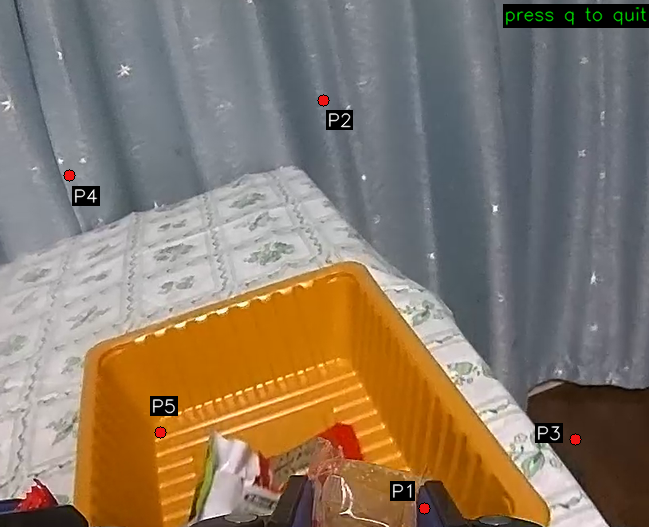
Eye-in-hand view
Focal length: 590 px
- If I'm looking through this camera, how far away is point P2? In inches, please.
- 36.5 in
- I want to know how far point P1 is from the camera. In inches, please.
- 4.6 in
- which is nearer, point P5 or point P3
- point P5
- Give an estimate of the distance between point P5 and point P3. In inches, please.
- 44.1 in
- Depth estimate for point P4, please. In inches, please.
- 32.3 in
